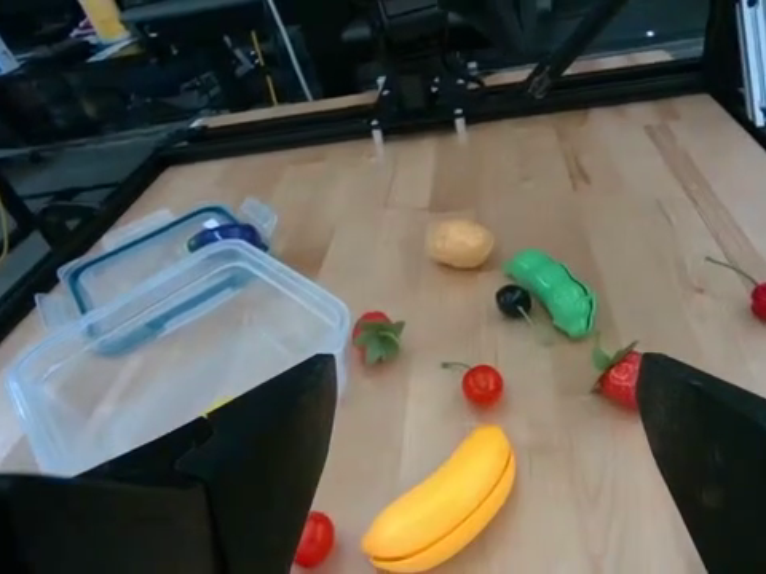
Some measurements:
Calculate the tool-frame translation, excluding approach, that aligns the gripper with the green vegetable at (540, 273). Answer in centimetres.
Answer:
You'd move 6.8 centimetres right and 5.8 centimetres down.
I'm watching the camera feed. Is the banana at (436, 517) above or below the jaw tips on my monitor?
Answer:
The banana at (436, 517) appears below the jaw tips in the image.
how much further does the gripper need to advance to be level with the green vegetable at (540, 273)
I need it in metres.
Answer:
About 0.257 metres.
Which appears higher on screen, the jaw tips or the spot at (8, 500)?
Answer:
In the photo, the jaw tips appear higher than the spot at (8, 500).
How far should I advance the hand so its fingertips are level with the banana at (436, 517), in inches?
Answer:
I'd say 3.7 inches.
